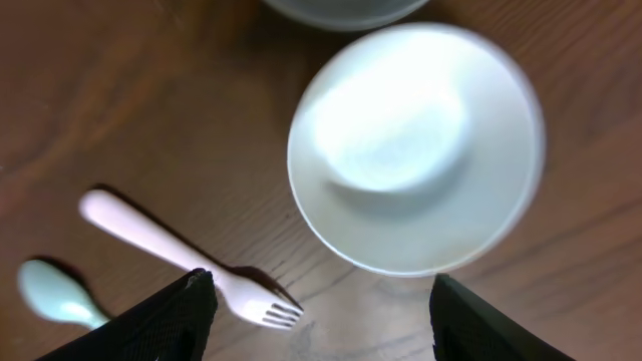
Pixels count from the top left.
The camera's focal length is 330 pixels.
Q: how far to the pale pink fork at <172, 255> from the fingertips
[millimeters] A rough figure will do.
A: 151 millimetres
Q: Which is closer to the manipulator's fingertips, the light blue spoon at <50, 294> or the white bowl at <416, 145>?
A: the white bowl
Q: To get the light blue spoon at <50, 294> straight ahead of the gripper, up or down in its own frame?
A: down
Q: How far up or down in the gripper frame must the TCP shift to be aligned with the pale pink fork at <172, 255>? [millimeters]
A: down 62 millimetres
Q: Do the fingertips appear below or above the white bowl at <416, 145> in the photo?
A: below
